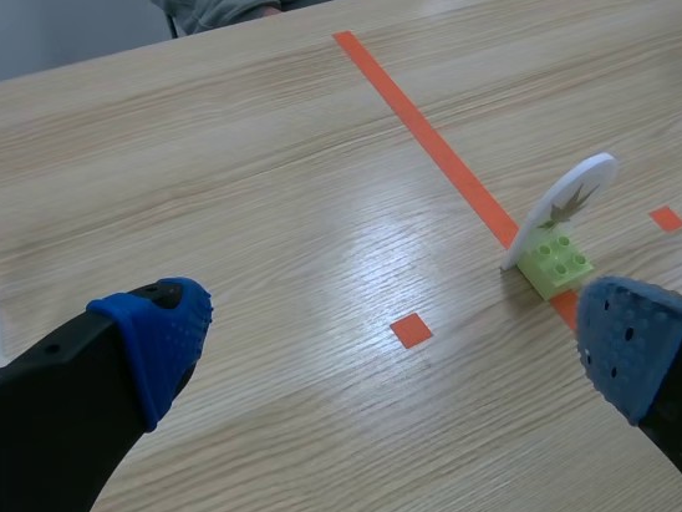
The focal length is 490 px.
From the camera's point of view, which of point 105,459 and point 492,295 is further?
point 492,295

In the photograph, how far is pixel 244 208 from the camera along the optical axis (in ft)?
1.193

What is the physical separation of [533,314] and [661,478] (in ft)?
0.365

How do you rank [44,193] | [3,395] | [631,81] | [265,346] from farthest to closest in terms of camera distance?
[631,81] → [44,193] → [265,346] → [3,395]

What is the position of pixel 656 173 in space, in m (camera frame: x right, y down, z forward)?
(0.247, -0.064, 0.376)

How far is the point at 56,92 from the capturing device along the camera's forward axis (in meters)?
0.452

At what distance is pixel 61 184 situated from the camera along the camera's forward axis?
0.383 metres

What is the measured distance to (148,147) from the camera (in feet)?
1.330

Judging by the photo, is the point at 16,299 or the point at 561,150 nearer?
the point at 16,299

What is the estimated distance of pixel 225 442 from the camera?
26.5 cm

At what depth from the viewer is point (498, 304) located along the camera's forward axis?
0.311 m

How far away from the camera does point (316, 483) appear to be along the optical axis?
0.823 ft

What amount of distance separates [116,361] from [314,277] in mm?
243

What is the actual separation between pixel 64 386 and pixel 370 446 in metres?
0.214

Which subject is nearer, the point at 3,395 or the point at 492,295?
the point at 3,395

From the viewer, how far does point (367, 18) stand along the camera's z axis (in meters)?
0.513

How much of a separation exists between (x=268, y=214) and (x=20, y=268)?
0.172 m

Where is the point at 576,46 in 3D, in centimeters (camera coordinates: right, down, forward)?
(23.1, -20.5, 47.9)

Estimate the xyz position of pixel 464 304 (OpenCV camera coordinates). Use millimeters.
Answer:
(80, 31, 312)

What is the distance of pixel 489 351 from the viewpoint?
0.292m

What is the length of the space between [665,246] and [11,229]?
46.6 centimetres

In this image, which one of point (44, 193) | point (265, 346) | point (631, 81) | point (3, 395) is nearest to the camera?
point (3, 395)

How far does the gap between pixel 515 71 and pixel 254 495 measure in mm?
417
